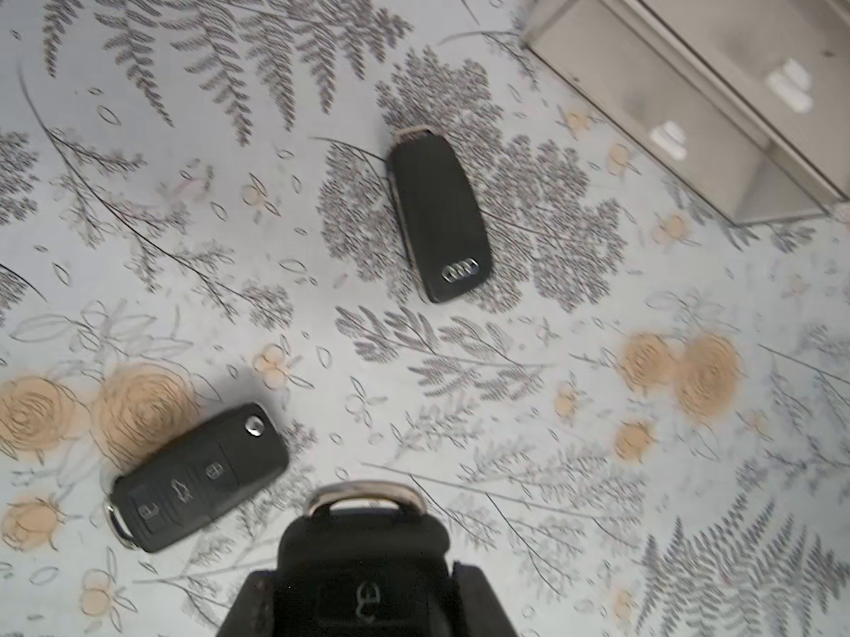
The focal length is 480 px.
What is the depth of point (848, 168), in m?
0.19
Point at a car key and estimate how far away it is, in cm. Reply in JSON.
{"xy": [231, 456], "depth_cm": 18.3}
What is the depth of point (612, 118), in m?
0.23
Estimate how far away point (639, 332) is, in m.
0.25
